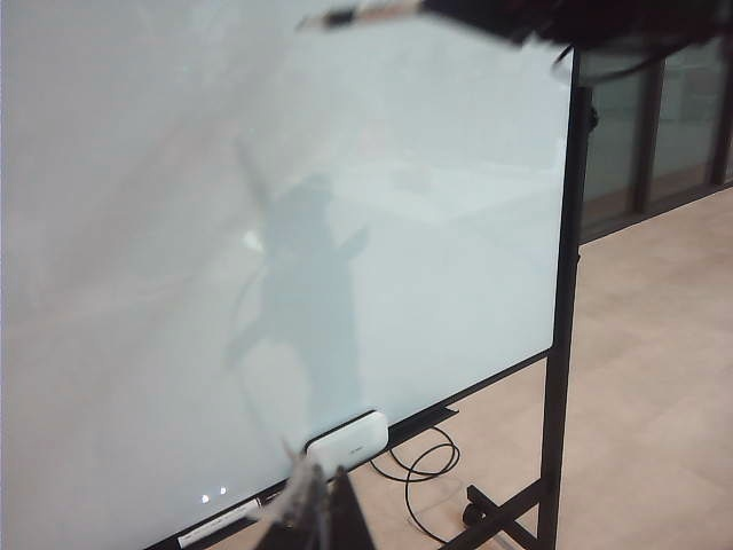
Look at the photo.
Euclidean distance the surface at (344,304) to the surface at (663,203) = 3842 mm
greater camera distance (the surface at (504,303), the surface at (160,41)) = the surface at (504,303)
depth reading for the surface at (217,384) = 634 mm
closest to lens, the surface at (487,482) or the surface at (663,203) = the surface at (487,482)
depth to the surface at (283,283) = 645 mm
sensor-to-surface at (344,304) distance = 706 mm
